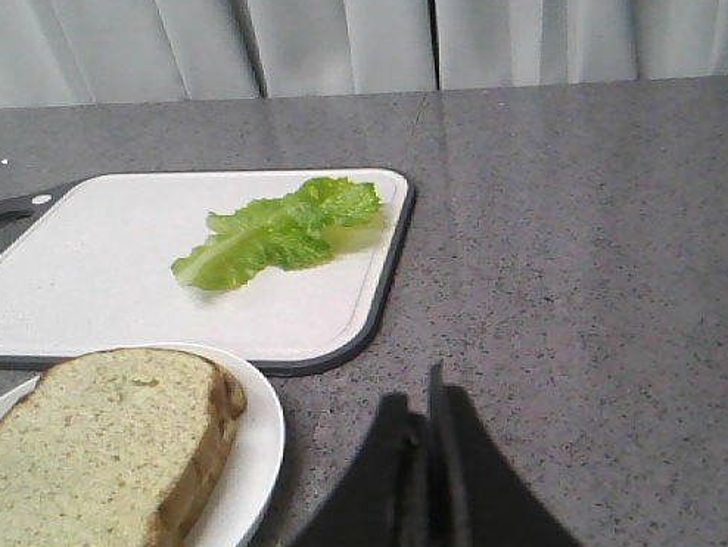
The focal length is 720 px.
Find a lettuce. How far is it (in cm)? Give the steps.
Position in the image: (285, 230)
Edge pixels: (174, 271), (379, 199)
Apparent span = √((379 − 174)² + (271 − 199)²) = 217 px
Real span ≈ 14.9 cm
Depth = focal length × real span / apparent span = 720 × 14.9 / 217 = 49.4 cm
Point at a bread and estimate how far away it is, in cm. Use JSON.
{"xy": [83, 466], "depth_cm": 32.8}
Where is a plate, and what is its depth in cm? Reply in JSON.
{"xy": [249, 466], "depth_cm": 35.1}
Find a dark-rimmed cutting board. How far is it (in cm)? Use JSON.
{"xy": [121, 280], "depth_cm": 51.2}
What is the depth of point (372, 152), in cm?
65.9
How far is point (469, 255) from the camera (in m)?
0.504
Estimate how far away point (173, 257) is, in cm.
53.2
